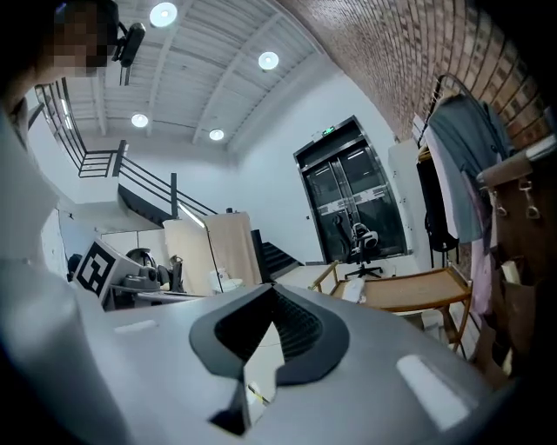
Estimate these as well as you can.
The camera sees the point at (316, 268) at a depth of 3.20 m.
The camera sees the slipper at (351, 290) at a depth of 0.57 m.
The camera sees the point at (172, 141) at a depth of 3.89 m.
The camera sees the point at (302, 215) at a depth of 3.60 m.
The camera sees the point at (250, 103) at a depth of 3.95 m.
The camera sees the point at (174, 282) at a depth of 1.53 m.
